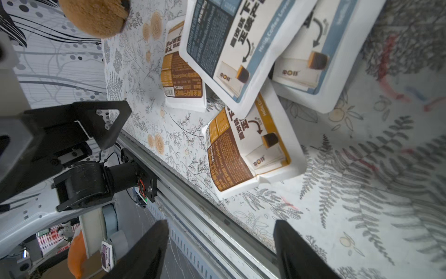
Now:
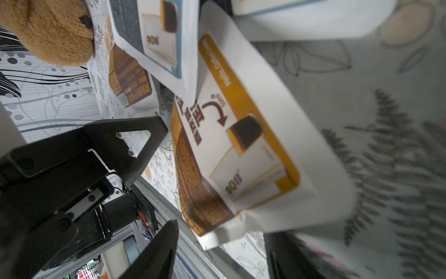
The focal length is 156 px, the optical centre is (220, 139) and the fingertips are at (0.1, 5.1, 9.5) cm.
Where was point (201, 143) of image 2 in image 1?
[244, 139]
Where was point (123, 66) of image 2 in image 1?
[181, 71]
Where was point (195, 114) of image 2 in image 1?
[242, 123]
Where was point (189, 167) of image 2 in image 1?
[230, 149]
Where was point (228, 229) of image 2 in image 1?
[246, 185]
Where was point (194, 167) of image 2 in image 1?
[234, 150]
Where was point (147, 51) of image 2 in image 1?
[216, 79]
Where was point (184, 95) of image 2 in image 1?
[236, 111]
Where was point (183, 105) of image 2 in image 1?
[233, 116]
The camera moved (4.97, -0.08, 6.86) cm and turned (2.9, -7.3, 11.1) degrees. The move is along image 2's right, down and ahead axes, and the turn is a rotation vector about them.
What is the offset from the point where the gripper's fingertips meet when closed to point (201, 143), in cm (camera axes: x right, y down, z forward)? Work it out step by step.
Match in image 1: (244, 139)
Lens distortion: small
Corrected for the turn = (244, 139) rotated by (-2.9, 7.3, -11.1) degrees = (265, 140)
Shift in x = 265 − 201 = 64 px
Pixels from centre = 265 − 220 = 45 px
Depth = (focal length × move right − pixels from centre × move ahead) ÷ shift = (156 × 4.97 − 45 × 6.86) ÷ 64 = (775.32 − 308.7) ÷ 64 = 466.62 ÷ 64 = 7.3 cm
Right of the camera = (x − centre x) × depth ÷ focal length = (201 − 220) × 7.3 ÷ 156 = -0.9 cm
Down from the camera = (y − centre y) × depth ÷ focal length = (143 − 139) × 7.3 ÷ 156 = 0.2 cm
From the fingertips = (right, down, depth) − fingertips = (-0.9, 0.2, 7.3) − (0.1, 5.1, 9.5) = (-1.0, -4.9, -2.2) cm
If I closed now, would that point be between the fingertips? no
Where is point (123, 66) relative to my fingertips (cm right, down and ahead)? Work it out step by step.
Match in image 1: (181, 71)
Lens distortion: small
Corrected for the turn = (181, 71) rotated by (-2.9, 7.3, -11.1) degrees = (191, 88)
Shift in x = 191 − 123 = 68 px
Pixels from centre = 191 − 220 = -29 px
Depth = (focal length × move right − pixels from centre × move ahead) ÷ shift = (156 × 4.97 − (-29) × 6.86) ÷ 68 = (775.32 − (-198.94)) ÷ 68 = 974.26 ÷ 68 = 14.3 cm
Right of the camera ≈ -9.0 cm
Down from the camera ≈ -6.3 cm
From the fingertips = (right, down, depth) − fingertips = (-9.0, -6.3, 14.3) − (0.1, 5.1, 9.5) = (-9.1, -11.4, 4.8) cm
If I closed now, would that point be between the fingertips? no
